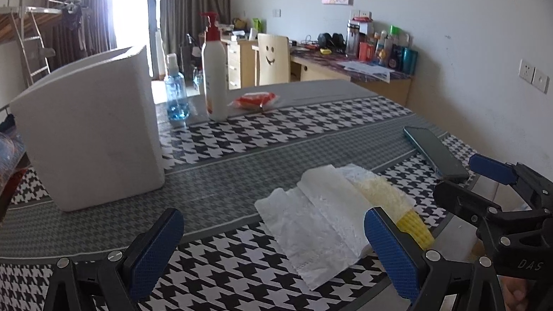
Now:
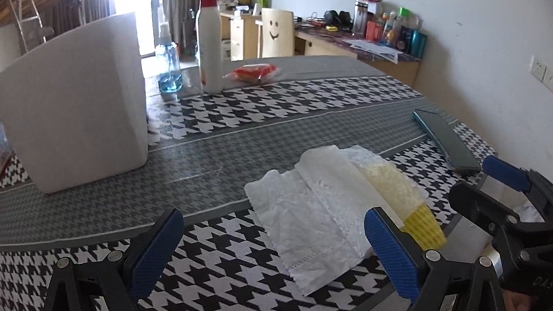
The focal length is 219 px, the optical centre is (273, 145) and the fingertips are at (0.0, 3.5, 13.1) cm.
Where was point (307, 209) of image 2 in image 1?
[309, 219]
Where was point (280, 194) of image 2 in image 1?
[286, 208]
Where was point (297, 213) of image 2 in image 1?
[301, 223]
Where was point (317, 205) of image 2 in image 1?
[318, 216]
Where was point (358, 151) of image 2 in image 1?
[352, 169]
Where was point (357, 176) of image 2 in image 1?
[351, 190]
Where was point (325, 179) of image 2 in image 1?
[324, 194]
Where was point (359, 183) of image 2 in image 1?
[353, 196]
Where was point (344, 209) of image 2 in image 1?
[341, 218]
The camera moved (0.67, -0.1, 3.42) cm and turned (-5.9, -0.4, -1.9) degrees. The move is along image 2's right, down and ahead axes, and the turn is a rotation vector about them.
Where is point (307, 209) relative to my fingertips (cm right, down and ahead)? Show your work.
Same point in image 1: (309, 219)
Lens distortion: too large to triangulate
Estimated depth ≈ 18.1 cm
Right of the camera = (x - centre x) · depth / focal length = (307 - 273) · 18.1 / 219 = 2.8 cm
Down from the camera = (y - centre y) · depth / focal length = (209 - 145) · 18.1 / 219 = 5.3 cm
Offset = (right, down, depth) - fingertips = (2.8, 5.3, 18.1) - (0.0, 3.5, 13.1) = (2.8, 1.8, 5.0) cm
Between the fingers? no
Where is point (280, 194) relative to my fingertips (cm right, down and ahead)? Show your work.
Same point in image 1: (286, 208)
Lens distortion: small
With the camera's turn undone = (286, 208) rotated by (5.9, 0.4, 1.9) degrees = (286, 185)
Disparity in y = 185 - 194 = -9 px, too small to triangulate
Estimated depth ≈ 18.8 cm
Right of the camera = (x - centre x) · depth / focal length = (280 - 273) · 18.8 / 219 = 0.6 cm
Down from the camera = (y - centre y) · depth / focal length = (194 - 145) · 18.8 / 219 = 4.2 cm
Offset = (right, down, depth) - fingertips = (0.6, 4.2, 18.8) - (0.0, 3.5, 13.1) = (0.6, 0.7, 5.7) cm
Between the fingers? no
